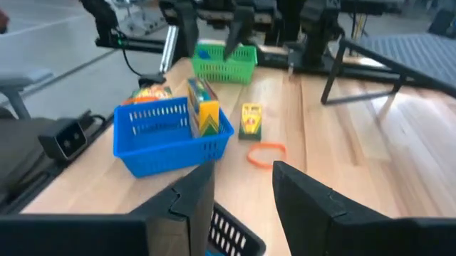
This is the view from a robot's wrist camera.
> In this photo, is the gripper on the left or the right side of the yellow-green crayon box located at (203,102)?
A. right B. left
A
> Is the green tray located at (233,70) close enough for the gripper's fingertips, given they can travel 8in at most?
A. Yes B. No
B
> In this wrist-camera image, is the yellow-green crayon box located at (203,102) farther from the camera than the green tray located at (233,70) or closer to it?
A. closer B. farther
A
